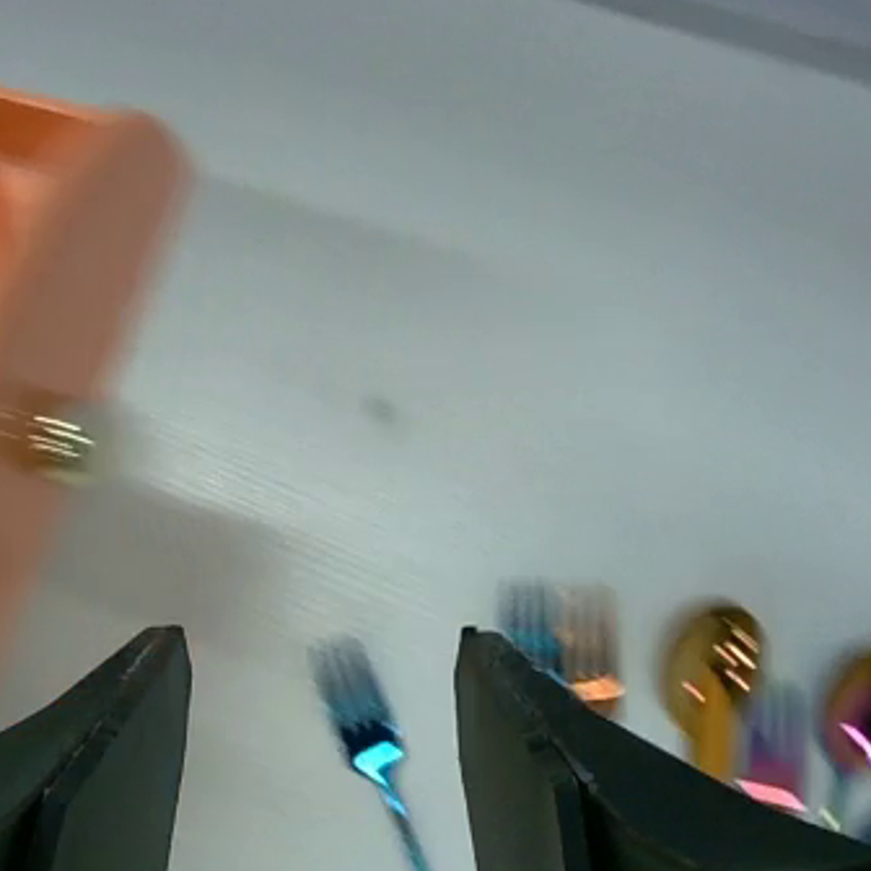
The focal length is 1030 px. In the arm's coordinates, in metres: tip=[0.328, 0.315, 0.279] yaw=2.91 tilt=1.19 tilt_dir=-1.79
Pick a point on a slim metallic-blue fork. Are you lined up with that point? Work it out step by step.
Slim metallic-blue fork: pixel (366, 737)
Going straight down, the gripper lands at: (358, 783)
Gap right in the image ≈ 0.003 m
Gap up in the image ≈ 0.018 m
Image right, in the arm's axes = (cos(yaw), sin(yaw)) = (cos(2.91), sin(2.91)) = (-0.973, 0.230)
Image up, in the arm's axes = (-sin(yaw), cos(yaw)) = (-0.230, -0.973)
Move = gap right * image right + gap up * image up = 0.003 * (-0.973, 0.230) + 0.018 * (-0.230, -0.973) = (-0.007, -0.017) m
Target = tip + move = (0.328, 0.315) + (-0.007, -0.017) = (0.321, 0.298) m
Length of the move = sqrt((-0.007)^2 + (-0.017)^2) = 0.018 m
Lined up (within 0.02 m)? 0.018 < 0.02, so yes
